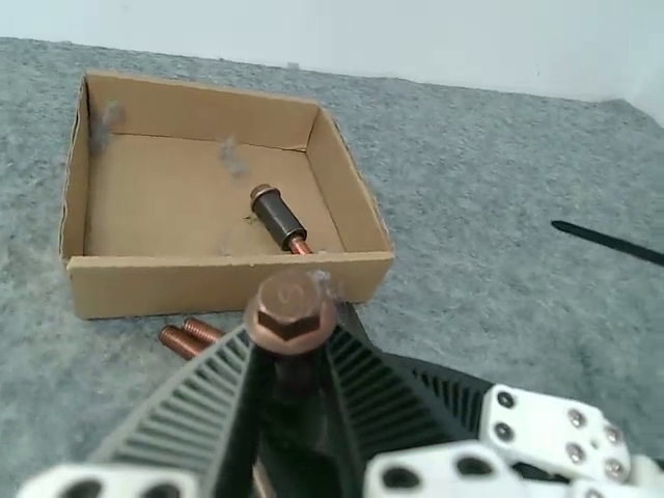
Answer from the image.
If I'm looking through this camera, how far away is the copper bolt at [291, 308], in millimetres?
About 109 millimetres

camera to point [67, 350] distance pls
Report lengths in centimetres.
About 21.2 centimetres

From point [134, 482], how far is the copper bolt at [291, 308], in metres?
About 0.049 metres

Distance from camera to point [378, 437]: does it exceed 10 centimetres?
No

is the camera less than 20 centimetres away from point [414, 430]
Yes

